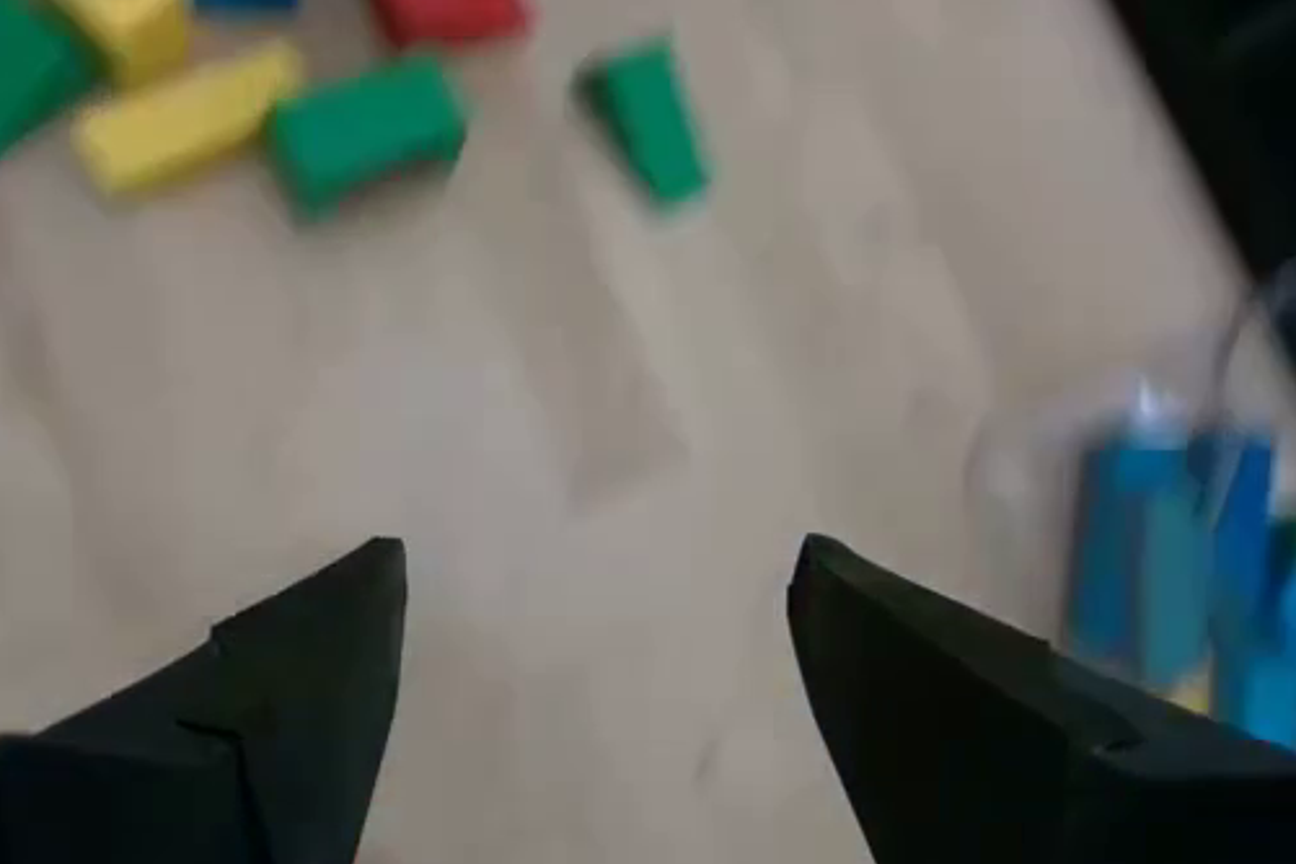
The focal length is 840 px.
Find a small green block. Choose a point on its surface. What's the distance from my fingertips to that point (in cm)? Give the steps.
Where the fingertips would meet: at (614, 565), depth ~ 10.9 cm
Small green block: at (632, 81), depth ~ 30.5 cm
Forward = object depth - fingertip depth = 30.5 - 10.9 = 19.6 cm
Right of the fingertips ~ 2.6 cm
Down from the fingertips ~ -14.3 cm
Straight-line distance = sqrt(forward**2 + right**2 + down**2) = sqrt(19.6**2 + 2.6**2 + (-14.3)**2) = 24.4 cm
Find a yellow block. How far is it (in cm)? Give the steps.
Pixel: (148, 135)
Edge pixels: (83, 160), (297, 84)
Span in pixels = sqrt((297 - 83)**2 + (160 - 84)**2) = 227 px
Actual span ~ 7.1 cm
Depth = focal length * actual span / span in pixels = 840 * 7.1 / 227 = 26.3 cm
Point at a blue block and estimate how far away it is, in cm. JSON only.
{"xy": [1131, 469], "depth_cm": 32.7}
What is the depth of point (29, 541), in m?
0.243
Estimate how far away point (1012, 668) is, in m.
0.070
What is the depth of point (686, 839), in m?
0.271
